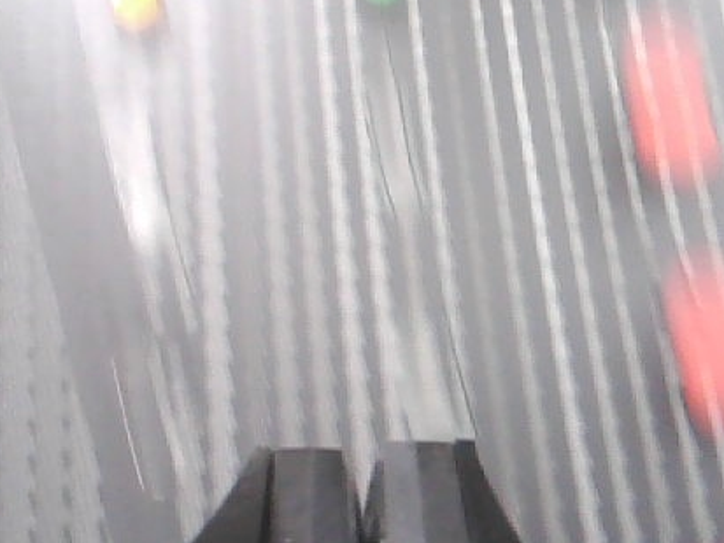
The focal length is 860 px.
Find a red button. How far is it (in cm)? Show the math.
Pixel: (667, 97)
Edge pixels: (650, 16), (685, 188)
Size in pixels = sqrt((685 - 650)^2 + (188 - 16)^2) = 176 px
Physical size ≈ 8.5 cm
Distance = focal length * physical size / size in pixels = 860 * 8.5 / 176 = 41.5 cm
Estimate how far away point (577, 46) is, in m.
0.419
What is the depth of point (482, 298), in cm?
40.4
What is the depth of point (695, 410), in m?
0.383
